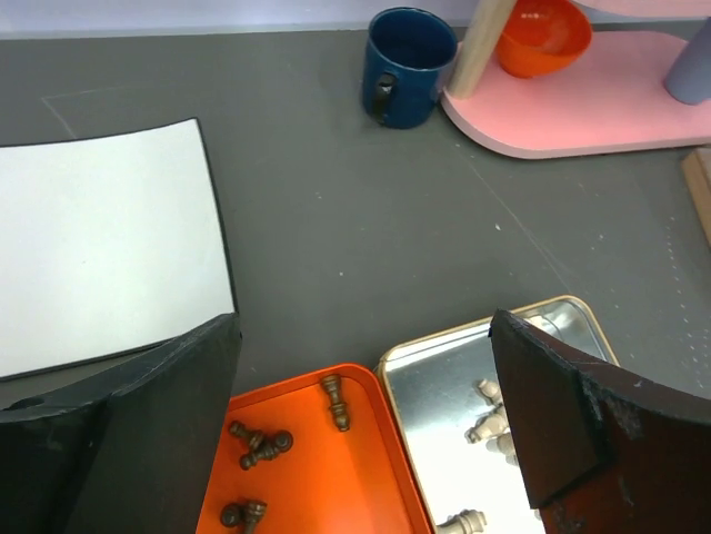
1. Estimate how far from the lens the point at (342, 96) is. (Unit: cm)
49.0 cm, roughly.
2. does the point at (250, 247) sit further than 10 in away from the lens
Yes.
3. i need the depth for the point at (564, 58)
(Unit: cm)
Estimated at 44.3 cm.
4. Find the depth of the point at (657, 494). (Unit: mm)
Close to 65 mm.
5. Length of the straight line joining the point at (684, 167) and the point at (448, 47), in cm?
It comes to 31.8 cm.
